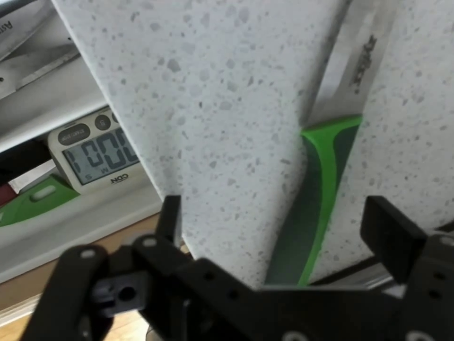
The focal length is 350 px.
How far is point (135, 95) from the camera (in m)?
0.144
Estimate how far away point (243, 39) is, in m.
0.140
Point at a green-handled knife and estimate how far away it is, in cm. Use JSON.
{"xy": [333, 120], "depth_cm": 15.1}
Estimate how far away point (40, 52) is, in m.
0.265
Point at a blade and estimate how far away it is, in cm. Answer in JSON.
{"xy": [361, 44], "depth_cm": 14.6}
